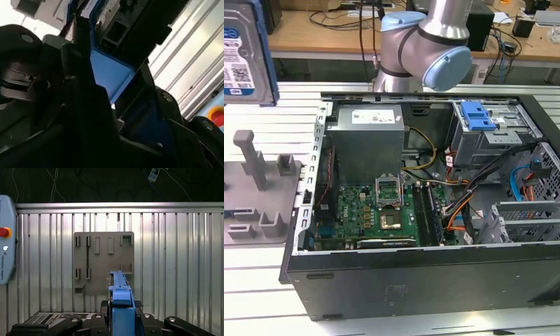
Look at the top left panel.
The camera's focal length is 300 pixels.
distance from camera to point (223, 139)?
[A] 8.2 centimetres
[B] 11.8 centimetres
B
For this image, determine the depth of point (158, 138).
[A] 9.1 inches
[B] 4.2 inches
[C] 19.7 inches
B
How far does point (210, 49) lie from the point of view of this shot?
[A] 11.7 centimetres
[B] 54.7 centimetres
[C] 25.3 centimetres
B
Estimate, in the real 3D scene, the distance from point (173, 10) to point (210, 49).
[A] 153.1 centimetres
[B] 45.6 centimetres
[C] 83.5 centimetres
B
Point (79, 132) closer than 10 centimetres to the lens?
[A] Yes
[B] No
A
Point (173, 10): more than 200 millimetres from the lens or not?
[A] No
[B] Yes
A
